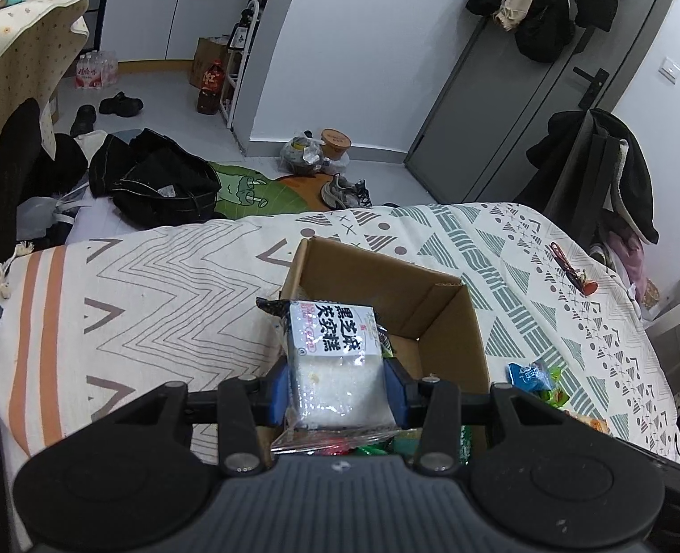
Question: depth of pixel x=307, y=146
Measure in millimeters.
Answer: 1236

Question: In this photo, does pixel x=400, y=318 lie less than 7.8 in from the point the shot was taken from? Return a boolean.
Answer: false

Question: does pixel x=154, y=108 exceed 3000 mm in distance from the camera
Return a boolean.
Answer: false

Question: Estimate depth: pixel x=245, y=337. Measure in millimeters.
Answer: 288

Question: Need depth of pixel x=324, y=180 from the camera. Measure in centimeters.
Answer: 133.6

